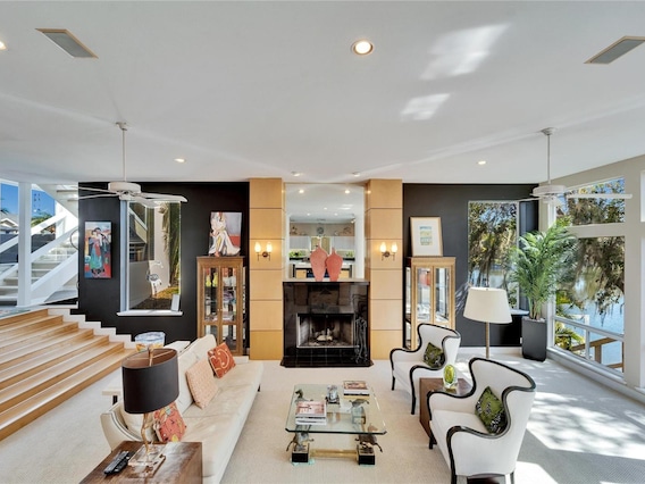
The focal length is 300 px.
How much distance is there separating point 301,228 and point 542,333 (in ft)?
27.5

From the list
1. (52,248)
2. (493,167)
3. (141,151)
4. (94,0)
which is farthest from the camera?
(52,248)

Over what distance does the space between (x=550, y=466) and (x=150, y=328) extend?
6114mm

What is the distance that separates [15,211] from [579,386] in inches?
458

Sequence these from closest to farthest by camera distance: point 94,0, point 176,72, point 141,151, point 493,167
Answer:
point 94,0 < point 176,72 < point 141,151 < point 493,167

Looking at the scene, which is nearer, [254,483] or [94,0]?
[94,0]

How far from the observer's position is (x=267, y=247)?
5.40m

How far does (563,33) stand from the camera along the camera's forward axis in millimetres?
1689

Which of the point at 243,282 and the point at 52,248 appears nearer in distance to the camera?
the point at 243,282

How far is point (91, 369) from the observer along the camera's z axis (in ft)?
15.2

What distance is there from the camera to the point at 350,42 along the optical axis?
5.82 ft

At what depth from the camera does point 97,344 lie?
5343 millimetres

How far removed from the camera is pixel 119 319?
574 centimetres

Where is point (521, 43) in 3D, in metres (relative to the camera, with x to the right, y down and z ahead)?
(1.19, -1.18, 1.77)

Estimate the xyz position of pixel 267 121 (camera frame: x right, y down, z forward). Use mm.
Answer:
(-525, -1161, 2902)

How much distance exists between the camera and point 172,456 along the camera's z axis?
2030 mm

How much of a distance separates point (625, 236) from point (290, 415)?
5.13 meters

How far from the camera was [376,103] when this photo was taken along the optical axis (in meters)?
2.54

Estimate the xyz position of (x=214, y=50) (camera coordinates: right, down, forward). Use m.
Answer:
(-0.66, -1.17, 1.86)

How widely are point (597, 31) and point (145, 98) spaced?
122 inches

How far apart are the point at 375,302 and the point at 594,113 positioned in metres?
3.87

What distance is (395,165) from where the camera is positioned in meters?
4.47

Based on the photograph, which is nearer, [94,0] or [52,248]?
[94,0]
